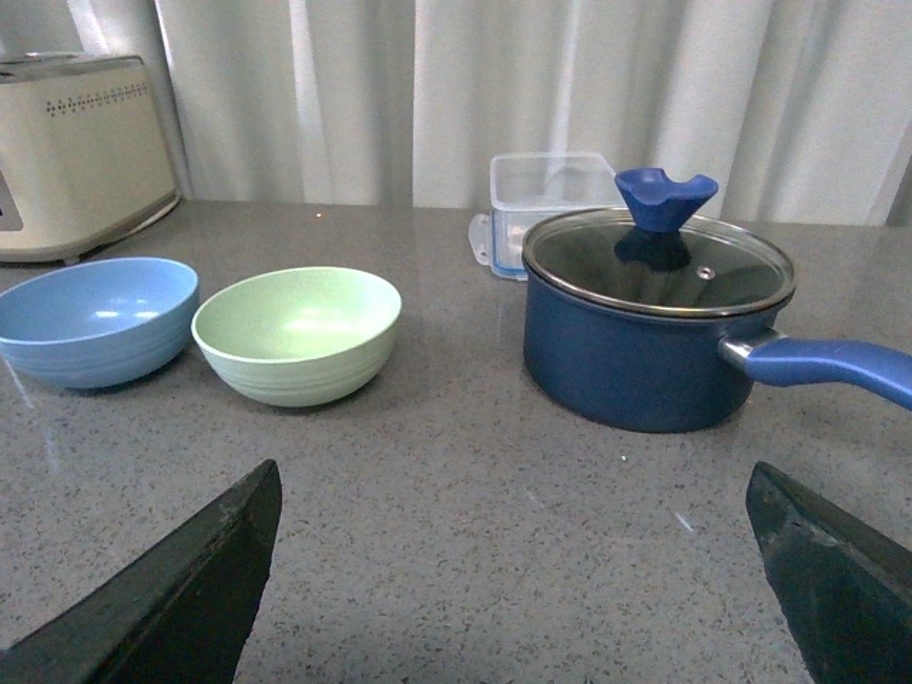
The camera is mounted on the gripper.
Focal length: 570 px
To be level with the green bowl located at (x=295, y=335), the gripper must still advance 289 millimeters.
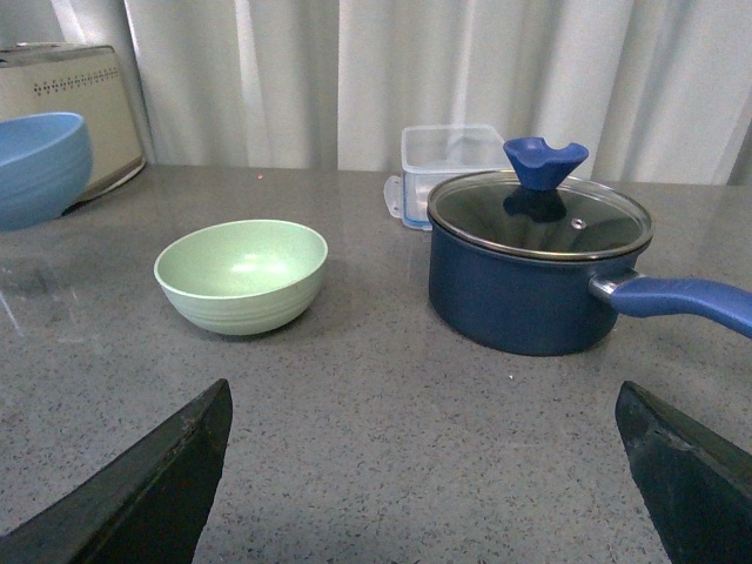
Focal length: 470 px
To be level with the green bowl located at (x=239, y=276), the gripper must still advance 288 millimeters.
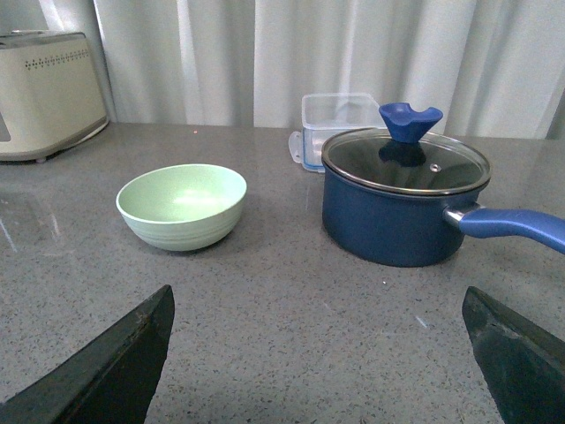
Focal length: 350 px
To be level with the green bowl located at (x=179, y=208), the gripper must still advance 288 millimeters.
